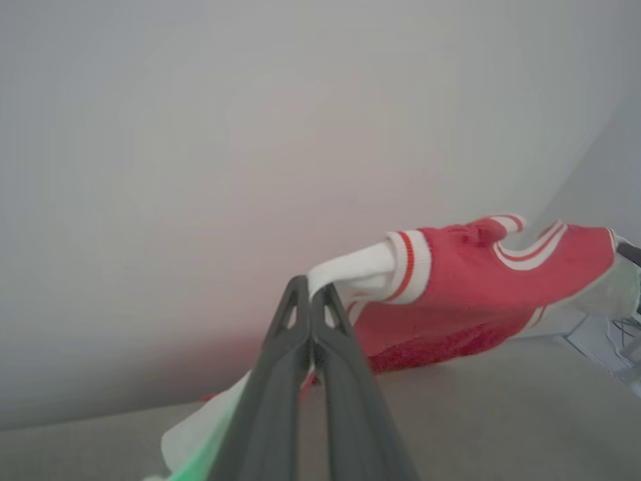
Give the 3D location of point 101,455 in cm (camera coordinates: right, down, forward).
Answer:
(-15.1, 14.8, 20.9)

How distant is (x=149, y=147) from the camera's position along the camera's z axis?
0.909 ft

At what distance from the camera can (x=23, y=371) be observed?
0.32 m

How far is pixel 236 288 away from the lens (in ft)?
1.27

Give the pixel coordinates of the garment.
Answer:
[469, 293]

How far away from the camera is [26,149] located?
241mm

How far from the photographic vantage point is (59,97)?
23.5 cm

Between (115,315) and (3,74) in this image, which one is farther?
(115,315)

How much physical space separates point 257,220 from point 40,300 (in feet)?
0.73

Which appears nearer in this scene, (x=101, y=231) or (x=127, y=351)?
(x=101, y=231)

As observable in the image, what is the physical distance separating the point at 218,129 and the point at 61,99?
116 mm

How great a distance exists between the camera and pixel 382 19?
0.31m

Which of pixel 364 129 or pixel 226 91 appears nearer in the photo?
pixel 226 91

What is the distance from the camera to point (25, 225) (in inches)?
10.39

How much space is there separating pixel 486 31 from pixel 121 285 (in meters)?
0.48

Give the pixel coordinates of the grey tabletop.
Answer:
(489,414)

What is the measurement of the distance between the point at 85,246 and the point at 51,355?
140 mm

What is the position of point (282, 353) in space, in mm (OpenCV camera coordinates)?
(-8, 25, 71)

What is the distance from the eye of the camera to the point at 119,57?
240mm
